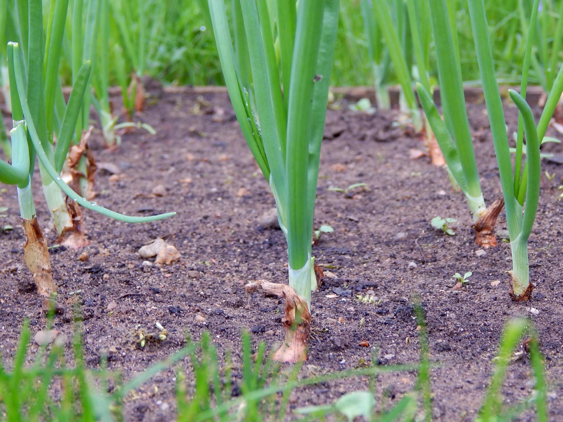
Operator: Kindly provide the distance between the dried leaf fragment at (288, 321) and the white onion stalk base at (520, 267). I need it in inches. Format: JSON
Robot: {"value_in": 6.1}
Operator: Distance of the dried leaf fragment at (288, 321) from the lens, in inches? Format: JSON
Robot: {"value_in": 19.1}
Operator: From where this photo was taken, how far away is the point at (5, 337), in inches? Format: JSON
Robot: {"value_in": 19.8}
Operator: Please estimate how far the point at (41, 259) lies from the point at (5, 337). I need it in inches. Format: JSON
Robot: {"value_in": 2.3}
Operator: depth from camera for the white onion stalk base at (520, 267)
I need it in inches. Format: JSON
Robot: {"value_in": 20.8}
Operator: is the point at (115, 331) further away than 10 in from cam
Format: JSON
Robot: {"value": true}
